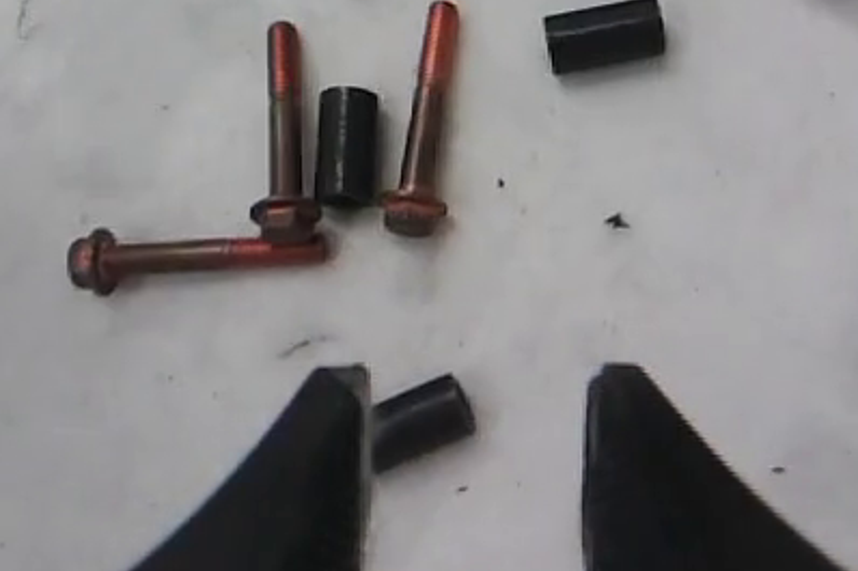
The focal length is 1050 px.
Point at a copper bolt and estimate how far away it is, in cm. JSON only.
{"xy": [100, 261], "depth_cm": 31.2}
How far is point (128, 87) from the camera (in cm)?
34.1
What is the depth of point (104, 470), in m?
0.308
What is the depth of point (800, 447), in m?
0.285
